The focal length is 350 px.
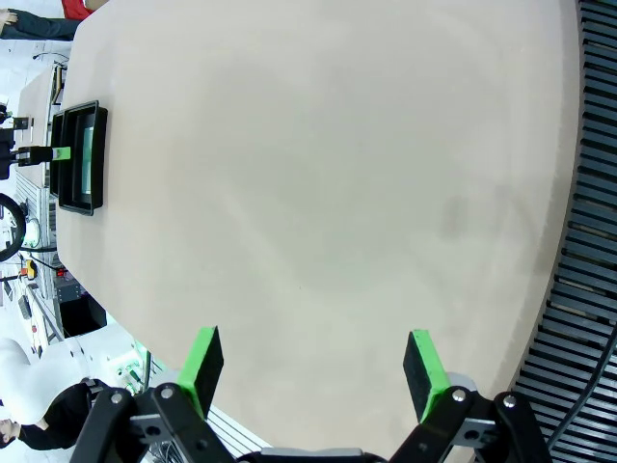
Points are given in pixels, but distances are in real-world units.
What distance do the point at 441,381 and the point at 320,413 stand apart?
241mm

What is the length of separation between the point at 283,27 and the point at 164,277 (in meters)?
0.33

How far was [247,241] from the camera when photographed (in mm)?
323

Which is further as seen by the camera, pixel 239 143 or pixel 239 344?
pixel 239 344

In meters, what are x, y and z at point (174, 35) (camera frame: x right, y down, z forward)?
(-0.171, -0.259, 0.360)

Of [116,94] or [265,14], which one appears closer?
[265,14]

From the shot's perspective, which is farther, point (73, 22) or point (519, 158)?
point (73, 22)

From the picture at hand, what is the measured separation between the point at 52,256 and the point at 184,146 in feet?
5.37

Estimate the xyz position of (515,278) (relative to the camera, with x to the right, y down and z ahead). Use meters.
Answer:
(0.134, 0.025, 0.197)

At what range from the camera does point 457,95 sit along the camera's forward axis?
7.99 inches

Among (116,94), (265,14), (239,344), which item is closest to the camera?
(265,14)

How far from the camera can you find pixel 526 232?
0.19 m

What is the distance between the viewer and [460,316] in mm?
221

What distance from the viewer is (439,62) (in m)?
0.20

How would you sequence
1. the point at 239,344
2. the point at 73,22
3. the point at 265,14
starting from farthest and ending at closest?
the point at 73,22 > the point at 239,344 > the point at 265,14

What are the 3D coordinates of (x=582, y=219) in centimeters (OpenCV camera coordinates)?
(15.4, -1.2, 15.1)

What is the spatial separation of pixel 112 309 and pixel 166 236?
255 millimetres

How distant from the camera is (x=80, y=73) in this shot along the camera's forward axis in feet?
1.82

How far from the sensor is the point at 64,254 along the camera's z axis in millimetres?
680

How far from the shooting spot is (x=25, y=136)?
1496 millimetres

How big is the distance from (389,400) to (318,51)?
0.29m

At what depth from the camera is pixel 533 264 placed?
19.0cm

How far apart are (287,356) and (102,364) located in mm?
638
